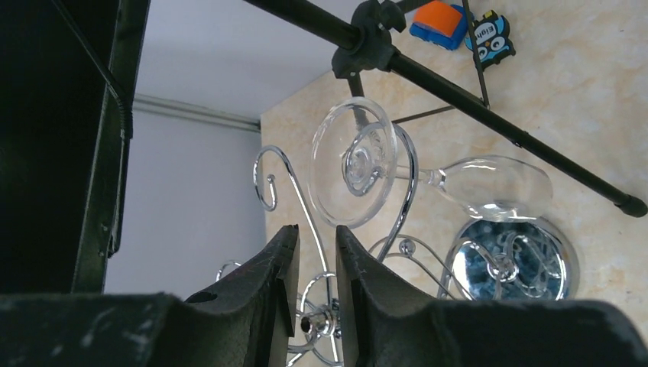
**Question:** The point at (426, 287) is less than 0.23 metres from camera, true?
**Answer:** no

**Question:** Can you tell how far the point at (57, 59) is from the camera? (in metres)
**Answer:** Approximately 0.134 metres.

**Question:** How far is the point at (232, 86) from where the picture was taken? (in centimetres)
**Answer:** Maybe 73.3 centimetres.

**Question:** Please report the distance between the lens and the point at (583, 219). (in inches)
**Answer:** Estimated at 14.5 inches.

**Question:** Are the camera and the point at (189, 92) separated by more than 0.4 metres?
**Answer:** yes

